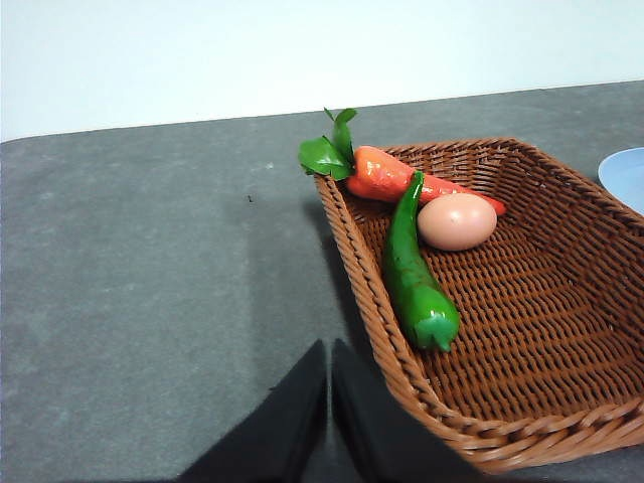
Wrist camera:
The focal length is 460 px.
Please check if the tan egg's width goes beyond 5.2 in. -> No.
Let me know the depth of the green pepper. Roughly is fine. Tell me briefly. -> Along the camera's viewing axis, the green pepper is 11 in out.
